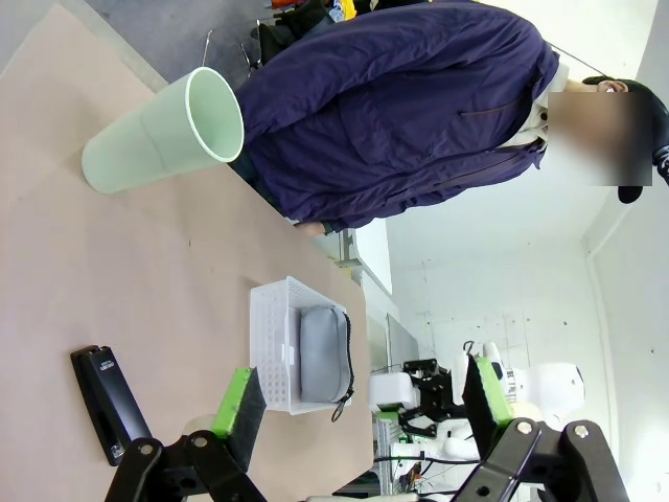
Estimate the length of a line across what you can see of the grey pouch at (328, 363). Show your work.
True size: about 9.8 cm
Opposite edges: (300, 365), (350, 362)
Size in the image = sqrt((350 - 300)^2 + (365 - 362)^2) = 50 px
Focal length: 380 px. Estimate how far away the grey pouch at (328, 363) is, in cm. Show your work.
Distance = focal length * true size / size in the image = 380 * 9.8 / 50 = 74.5 cm
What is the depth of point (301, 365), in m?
0.715
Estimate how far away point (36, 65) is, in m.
0.257
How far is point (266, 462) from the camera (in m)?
0.549
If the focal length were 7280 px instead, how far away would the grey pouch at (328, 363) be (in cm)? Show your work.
Distance = focal length * true size / size in the image = 7280 * 9.8 / 50 = 1426.9 cm
